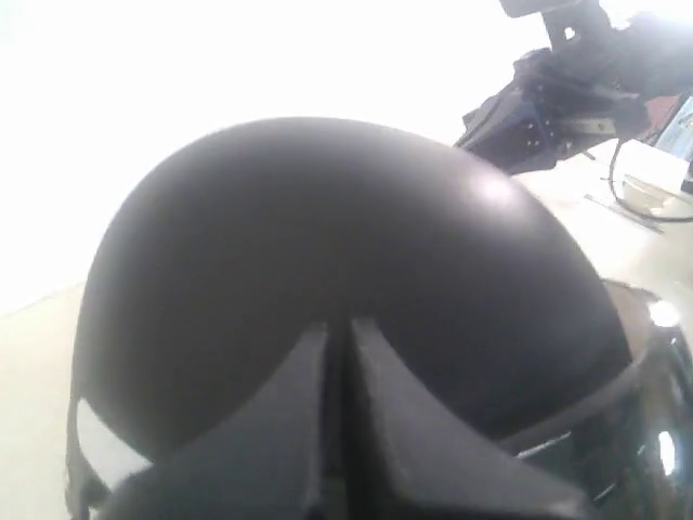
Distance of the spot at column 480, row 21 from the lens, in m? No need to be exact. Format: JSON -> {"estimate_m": 1.04}
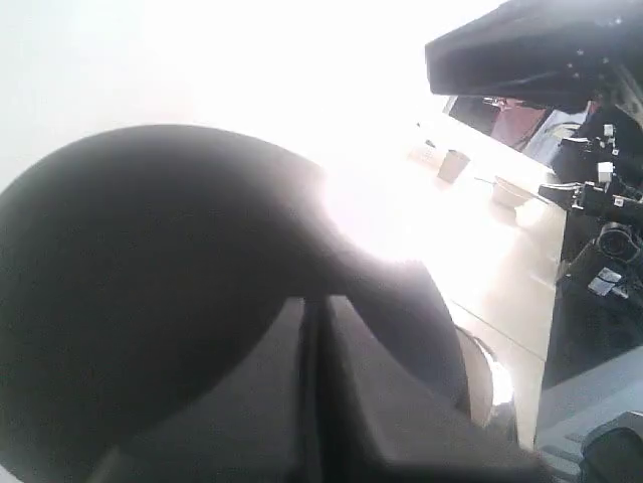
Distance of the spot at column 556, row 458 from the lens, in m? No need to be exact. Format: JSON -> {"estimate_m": 1.19}
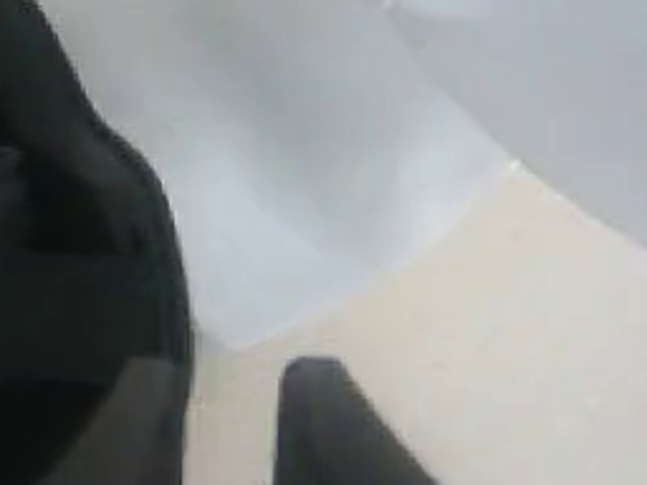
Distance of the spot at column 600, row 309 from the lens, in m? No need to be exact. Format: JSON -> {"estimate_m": 0.44}
